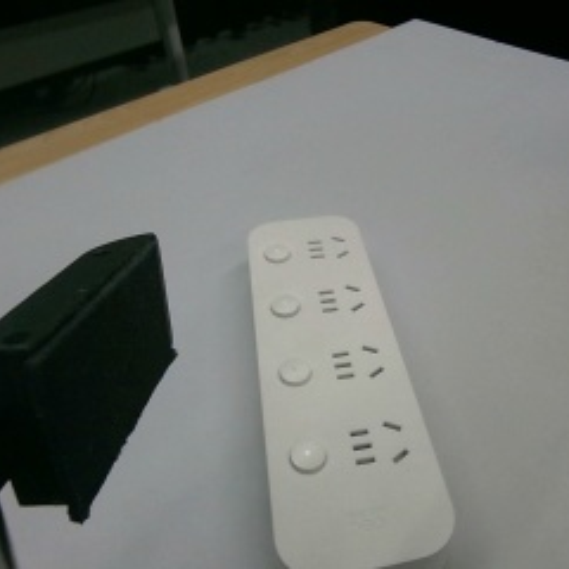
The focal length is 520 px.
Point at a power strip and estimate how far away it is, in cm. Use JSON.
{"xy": [356, 487], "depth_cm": 19.7}
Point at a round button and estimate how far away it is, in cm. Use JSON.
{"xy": [309, 456], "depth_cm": 20.4}
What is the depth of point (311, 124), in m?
0.482
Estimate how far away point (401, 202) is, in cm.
38.8
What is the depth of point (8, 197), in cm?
39.1
